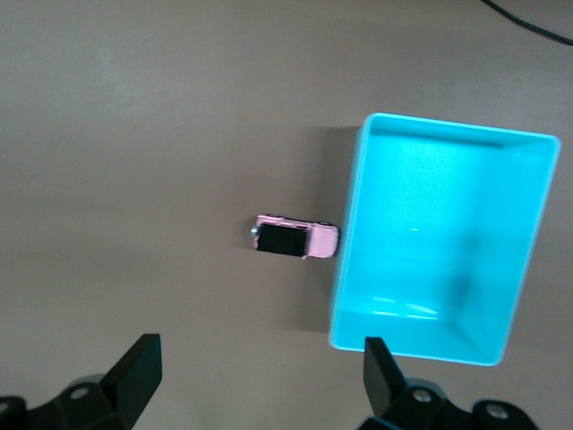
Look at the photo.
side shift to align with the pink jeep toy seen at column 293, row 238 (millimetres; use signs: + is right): 21
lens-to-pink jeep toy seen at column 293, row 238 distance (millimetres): 507
